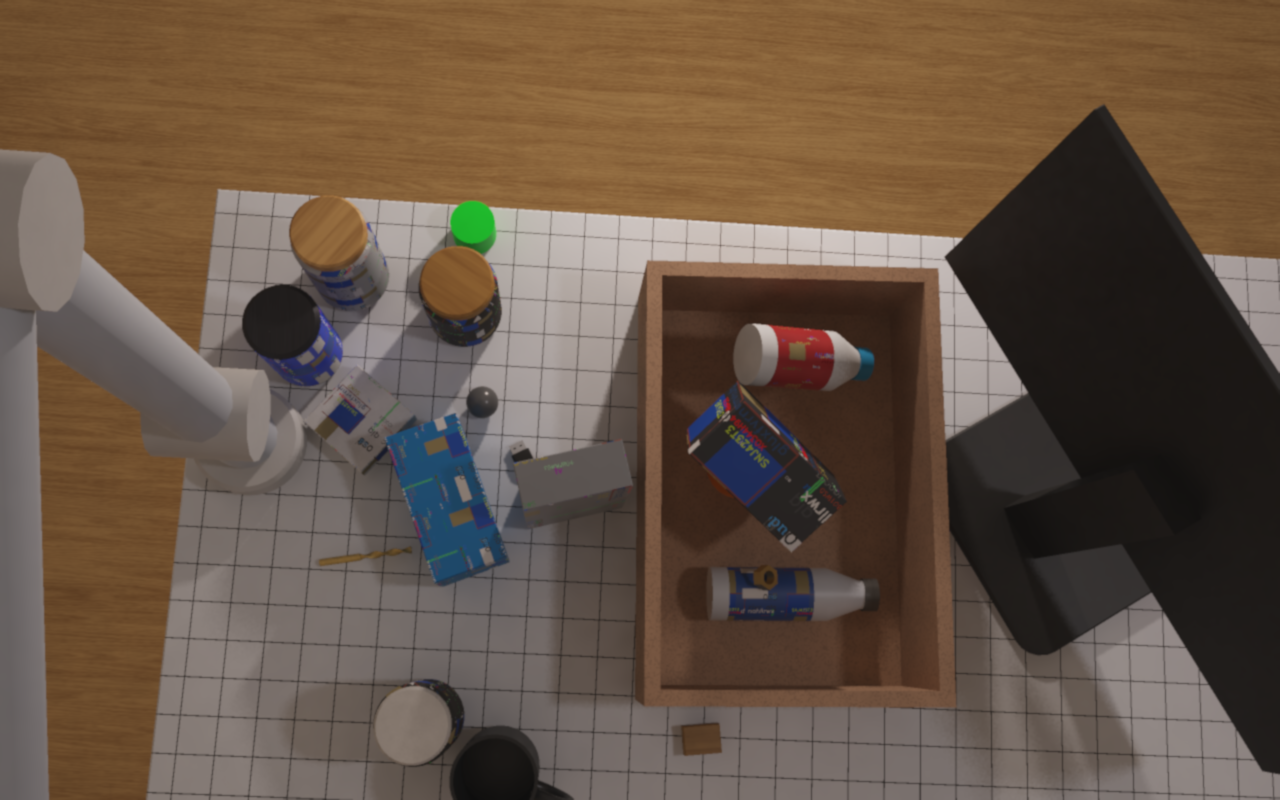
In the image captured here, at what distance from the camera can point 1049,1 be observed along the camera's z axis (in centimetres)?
228.8

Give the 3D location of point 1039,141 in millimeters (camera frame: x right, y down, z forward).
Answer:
(721, -466, 2233)

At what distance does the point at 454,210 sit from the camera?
3.834 feet

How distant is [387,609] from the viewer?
44.49 inches

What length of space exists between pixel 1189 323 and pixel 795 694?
16.94 inches

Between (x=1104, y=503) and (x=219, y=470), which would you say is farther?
(x=219, y=470)

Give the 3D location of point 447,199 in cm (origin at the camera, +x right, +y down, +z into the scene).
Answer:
(-33.2, -34.6, 213.7)

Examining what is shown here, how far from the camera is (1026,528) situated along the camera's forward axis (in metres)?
1.150

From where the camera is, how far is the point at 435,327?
1.138 m

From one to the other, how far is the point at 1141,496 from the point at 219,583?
31.01 inches

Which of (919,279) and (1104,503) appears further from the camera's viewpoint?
(919,279)

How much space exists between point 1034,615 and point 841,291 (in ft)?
1.163

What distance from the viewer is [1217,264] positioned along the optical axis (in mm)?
1250

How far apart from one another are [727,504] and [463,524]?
0.254 m

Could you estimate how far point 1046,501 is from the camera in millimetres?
1080

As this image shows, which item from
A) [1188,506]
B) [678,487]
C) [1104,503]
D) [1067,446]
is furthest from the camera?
[678,487]

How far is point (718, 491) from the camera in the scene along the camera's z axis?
1.168 meters
